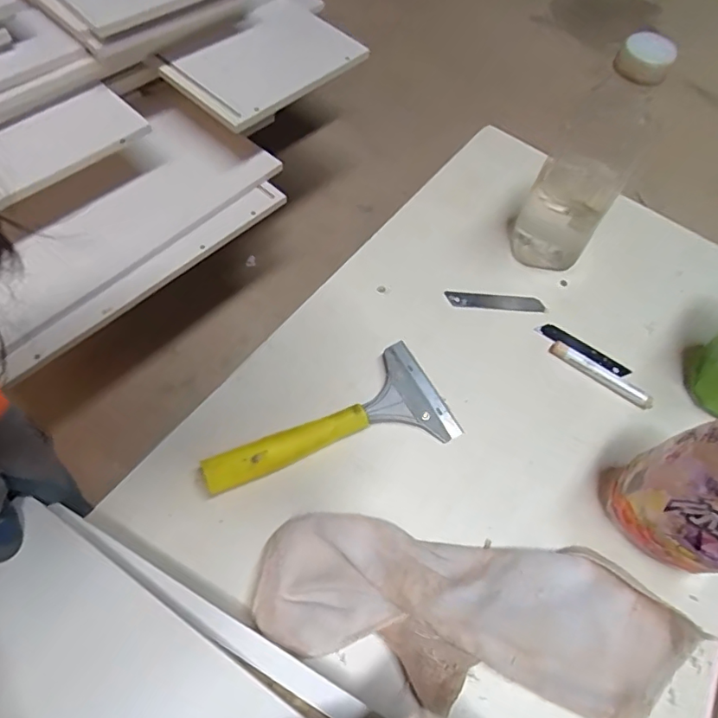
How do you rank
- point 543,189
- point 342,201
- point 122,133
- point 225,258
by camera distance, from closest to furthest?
1. point 543,189
2. point 122,133
3. point 225,258
4. point 342,201

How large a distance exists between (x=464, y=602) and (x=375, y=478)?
0.116 m

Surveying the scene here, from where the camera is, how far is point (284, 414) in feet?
1.608

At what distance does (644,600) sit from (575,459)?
0.118 meters

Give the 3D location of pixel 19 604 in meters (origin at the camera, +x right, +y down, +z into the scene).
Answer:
(-0.219, 0.158, 0.347)

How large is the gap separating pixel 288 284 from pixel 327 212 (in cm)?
31.7

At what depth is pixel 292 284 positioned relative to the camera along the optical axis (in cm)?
151.6

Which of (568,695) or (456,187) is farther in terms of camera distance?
(456,187)

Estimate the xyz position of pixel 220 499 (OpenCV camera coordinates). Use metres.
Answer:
(-0.112, 0.114, 0.434)

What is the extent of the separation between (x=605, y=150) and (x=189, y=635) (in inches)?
19.87

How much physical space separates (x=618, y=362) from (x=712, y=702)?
0.906 feet

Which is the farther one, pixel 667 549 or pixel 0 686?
pixel 667 549

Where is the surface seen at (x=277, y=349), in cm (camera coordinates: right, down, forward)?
(-7.8, -0.9, 50.9)

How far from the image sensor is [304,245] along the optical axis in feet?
5.477

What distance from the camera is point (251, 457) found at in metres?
0.422

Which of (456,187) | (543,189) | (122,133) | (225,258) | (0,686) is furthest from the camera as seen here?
(225,258)

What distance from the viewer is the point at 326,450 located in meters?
0.460

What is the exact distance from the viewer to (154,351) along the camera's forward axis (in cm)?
121.3

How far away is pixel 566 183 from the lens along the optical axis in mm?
533

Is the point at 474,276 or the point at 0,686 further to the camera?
the point at 474,276

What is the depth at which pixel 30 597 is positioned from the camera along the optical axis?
0.349 m

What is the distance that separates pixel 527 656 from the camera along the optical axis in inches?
14.96

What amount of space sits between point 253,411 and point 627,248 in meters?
0.430
